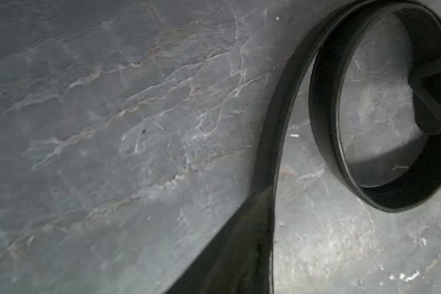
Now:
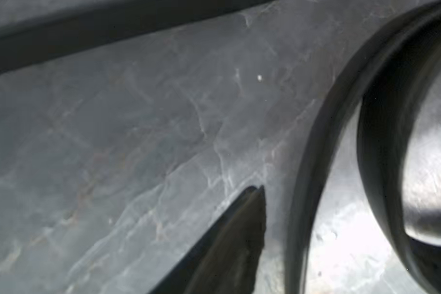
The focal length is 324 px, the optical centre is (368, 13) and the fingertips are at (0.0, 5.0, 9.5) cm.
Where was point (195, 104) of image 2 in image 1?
[236, 20]
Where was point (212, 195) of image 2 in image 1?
[230, 81]
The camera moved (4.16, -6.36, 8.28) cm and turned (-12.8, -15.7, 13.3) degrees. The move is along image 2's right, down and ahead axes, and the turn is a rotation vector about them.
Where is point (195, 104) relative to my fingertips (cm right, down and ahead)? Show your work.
Match in image 1: (236, 20)
Lens distortion: small
Without the rotation = (236, 20) rotated by (12.8, 15.7, -13.3) degrees = (327, -32)
Shift in y = -32 − 104 = -136 px
Pixels from centre = -32 − 13 = -45 px
Depth = (focal length × move down − pixels from centre × move ahead) ÷ shift = (324 × (-6.36) − (-45) × 8.28) ÷ (-136) = (-2060.64 − (-372.6)) ÷ (-136) = -1688.04 ÷ (-136) = 12.4 cm
Right of the camera ≈ -6.6 cm
Down from the camera ≈ 3.3 cm
Offset = (right, down, depth) − fingertips = (-6.6, 3.3, 12.4) − (0.0, 5.0, 9.5) = (-6.6, -1.7, 2.9) cm
Between the fingers? no
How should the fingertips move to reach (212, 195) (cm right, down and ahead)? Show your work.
Match in image 1: (230, 81)
Lens distortion: small
Without the rotation = (230, 81) rotated by (12.8, 15.7, -13.3) degrees = (337, 23)
Shift in y = 23 − 195 = -172 px
Pixels from centre = 23 − 13 = 10 px
Depth = (focal length × move down − pixels from centre × move ahead) ÷ shift = (324 × (-6.36) − 10 × 8.28) ÷ (-172) = (-2060.64 − 82.8) ÷ (-172) = -2143.44 ÷ (-172) = 12.5 cm
Right of the camera ≈ -6.0 cm
Down from the camera ≈ 6.7 cm
Offset = (right, down, depth) − fingertips = (-6.0, 6.7, 12.5) − (0.0, 5.0, 9.5) = (-6.0, 1.7, 3.0) cm
Between the fingers? no
